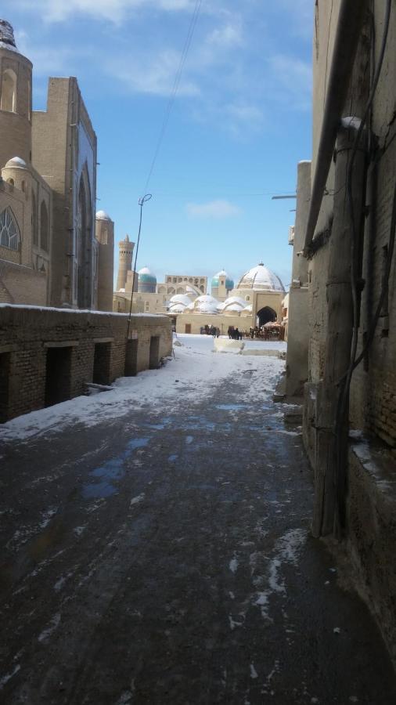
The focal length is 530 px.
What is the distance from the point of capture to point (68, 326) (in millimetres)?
10031

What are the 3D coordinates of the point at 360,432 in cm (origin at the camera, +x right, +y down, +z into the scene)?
(131, 65, 425)

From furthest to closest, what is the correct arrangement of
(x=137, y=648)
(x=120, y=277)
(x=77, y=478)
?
(x=120, y=277) → (x=77, y=478) → (x=137, y=648)

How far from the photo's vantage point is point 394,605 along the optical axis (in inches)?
98.0

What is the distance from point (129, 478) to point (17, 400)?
3.24 m

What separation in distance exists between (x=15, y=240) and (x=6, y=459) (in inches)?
728

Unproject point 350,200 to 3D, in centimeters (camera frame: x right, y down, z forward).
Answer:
(118, -118, 408)

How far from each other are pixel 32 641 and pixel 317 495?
86.5 inches

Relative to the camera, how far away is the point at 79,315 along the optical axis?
35.1ft

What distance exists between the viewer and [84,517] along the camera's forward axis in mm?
4461

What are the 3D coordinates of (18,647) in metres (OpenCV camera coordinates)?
(-0.90, 1.48, 2.64)

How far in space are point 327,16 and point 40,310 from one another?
6.58 metres

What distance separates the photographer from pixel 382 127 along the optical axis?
13.6 ft

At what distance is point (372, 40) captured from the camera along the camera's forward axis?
437 cm

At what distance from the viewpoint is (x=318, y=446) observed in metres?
3.96

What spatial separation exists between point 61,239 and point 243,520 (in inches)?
1054

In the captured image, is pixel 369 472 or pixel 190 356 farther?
pixel 190 356

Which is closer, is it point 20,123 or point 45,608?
point 45,608

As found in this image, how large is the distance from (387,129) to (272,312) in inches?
1937

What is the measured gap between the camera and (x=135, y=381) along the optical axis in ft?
45.5

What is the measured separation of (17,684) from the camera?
238 centimetres

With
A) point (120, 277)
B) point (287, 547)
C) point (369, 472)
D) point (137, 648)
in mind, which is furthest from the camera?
point (120, 277)

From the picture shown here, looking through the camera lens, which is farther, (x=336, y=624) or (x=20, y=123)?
(x=20, y=123)
